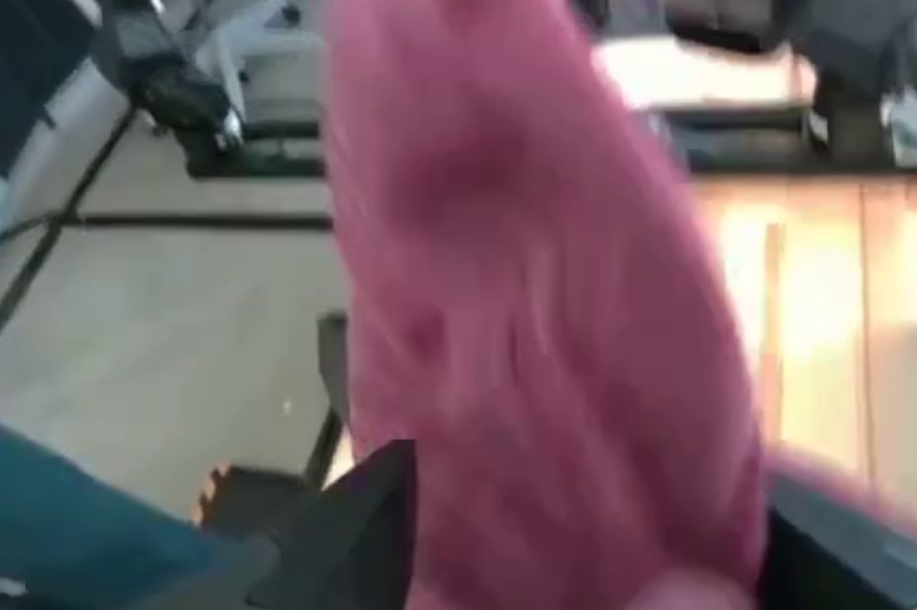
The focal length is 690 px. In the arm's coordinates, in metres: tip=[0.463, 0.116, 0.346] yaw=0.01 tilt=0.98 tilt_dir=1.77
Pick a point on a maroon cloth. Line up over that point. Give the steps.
Maroon cloth: at (557, 408)
Spot straight below the gripper: (569, 482)
Offset right in the picture ≈ 0.003 m
Offset up in the picture ≈ -0.002 m
Picture right, in the arm's axes = (cos(yaw), sin(yaw)) = (cos(0.01), sin(0.01)) = (1.000, 0.010)
Picture up, in the arm's axes = (-sin(yaw), cos(yaw)) = (-0.010, 1.000)
Move = offset right × picture right + offset up × picture up = 0.003 × (1.000, 0.010) + (-0.002) × (-0.010, 1.000) = (0.003, -0.002) m
Target = tip + move = (0.463, 0.116) + (0.003, -0.002) = (0.466, 0.114) m
Distance to move = √(0.003² + (-0.002)²) = 0.004 m
Lined up already (within 0.02 m)? 0.004 < 0.02, so yes
